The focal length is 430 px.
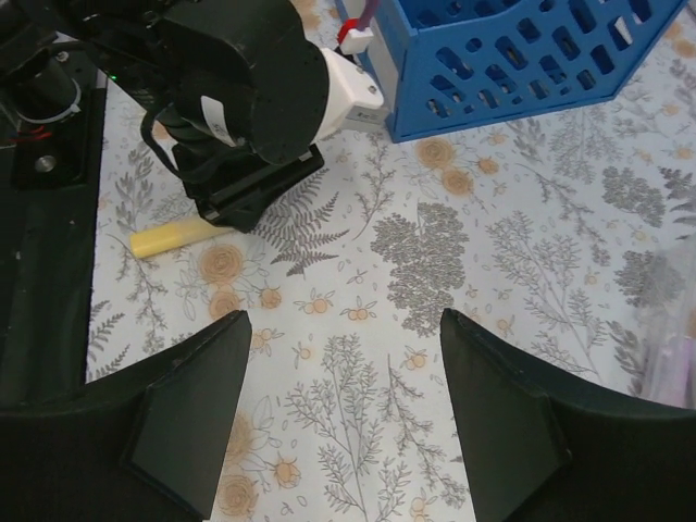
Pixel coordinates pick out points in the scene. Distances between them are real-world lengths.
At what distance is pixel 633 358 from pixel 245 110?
36.0 cm

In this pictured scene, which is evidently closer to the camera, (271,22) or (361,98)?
(271,22)

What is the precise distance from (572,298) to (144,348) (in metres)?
0.370

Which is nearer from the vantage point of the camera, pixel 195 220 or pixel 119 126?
pixel 195 220

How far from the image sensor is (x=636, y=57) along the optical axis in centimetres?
41.7

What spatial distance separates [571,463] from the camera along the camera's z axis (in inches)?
2.47

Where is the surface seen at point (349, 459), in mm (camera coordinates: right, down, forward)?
(1, 146, 321)

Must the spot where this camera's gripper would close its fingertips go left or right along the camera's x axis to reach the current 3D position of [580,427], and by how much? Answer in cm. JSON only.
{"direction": "right", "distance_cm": 3.4}

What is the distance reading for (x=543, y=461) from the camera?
0.236 ft

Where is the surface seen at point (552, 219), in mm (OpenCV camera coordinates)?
(195, -45, 406)

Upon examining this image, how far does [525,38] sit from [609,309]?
0.812ft

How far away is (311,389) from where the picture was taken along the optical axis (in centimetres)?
34.2

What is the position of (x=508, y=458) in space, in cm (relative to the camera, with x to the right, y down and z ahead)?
(3.3, 4.0, 8.8)

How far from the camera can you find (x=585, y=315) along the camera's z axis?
14.47 inches

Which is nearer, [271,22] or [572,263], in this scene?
[271,22]

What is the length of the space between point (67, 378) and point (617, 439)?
0.396 m

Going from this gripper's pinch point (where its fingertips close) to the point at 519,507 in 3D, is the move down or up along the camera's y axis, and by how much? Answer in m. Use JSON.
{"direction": "down", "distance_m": 0.028}

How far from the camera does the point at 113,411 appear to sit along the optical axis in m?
0.065

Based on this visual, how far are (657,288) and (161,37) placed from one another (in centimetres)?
42.4

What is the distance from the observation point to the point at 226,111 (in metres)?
0.186

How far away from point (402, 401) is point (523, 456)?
0.268 metres

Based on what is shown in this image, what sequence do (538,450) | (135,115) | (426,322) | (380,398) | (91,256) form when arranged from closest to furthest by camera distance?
(538,450) < (380,398) < (426,322) < (91,256) < (135,115)

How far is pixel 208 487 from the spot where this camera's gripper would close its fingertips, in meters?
0.066

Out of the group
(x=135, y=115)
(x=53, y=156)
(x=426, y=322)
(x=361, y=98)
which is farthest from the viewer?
(x=135, y=115)

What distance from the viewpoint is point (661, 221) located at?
40.6 cm

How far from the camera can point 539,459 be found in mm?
73

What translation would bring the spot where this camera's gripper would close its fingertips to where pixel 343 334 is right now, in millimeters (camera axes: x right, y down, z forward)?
(-3, 39, 210)
